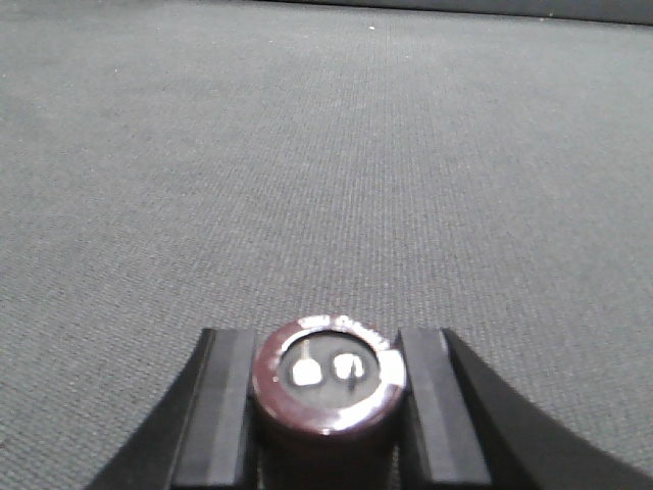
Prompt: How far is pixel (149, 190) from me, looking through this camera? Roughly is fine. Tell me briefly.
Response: Depth: 24 centimetres.

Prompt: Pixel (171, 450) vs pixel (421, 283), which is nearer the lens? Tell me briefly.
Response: Pixel (171, 450), it seems.

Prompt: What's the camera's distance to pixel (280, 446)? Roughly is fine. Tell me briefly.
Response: Depth: 8 centimetres.

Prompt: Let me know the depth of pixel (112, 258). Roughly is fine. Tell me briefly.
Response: Approximately 20 centimetres.

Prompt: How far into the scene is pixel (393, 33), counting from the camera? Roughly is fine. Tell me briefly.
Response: Roughly 54 centimetres.

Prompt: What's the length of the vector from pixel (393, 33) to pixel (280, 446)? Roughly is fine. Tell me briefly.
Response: roughly 52 centimetres

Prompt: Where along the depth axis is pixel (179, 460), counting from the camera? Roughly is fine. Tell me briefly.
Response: About 7 centimetres.

